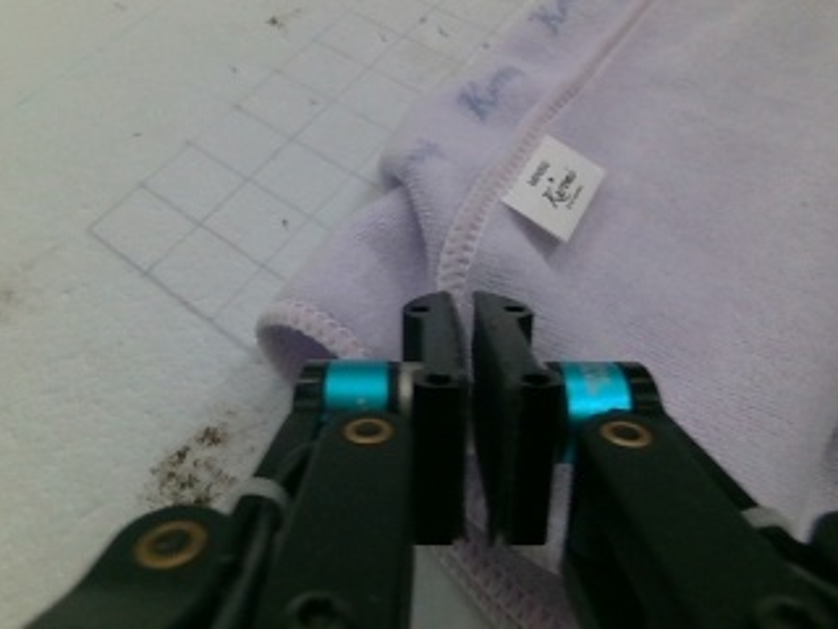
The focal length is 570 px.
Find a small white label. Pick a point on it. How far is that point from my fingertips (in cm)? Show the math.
Where the fingertips would meet: pixel (454, 352), depth ~ 11.4 cm
Small white label: pixel (559, 182), depth ~ 15.7 cm
Ahead = object depth - fingertip depth = 15.7 - 11.4 = 4.3 cm
Right of the fingertips ~ 3.3 cm
Down from the fingertips ~ -4.4 cm
Total distance = sqrt(ahead**2 + right**2 + down**2) = sqrt(4.3**2 + 3.3**2 + (-4.4)**2) = 7.0 cm
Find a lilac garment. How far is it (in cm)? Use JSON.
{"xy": [755, 268], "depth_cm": 14.5}
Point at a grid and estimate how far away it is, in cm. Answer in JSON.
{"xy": [218, 226], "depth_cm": 15.7}
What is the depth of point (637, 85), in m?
0.18
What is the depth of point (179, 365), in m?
0.14
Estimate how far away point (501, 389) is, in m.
0.08
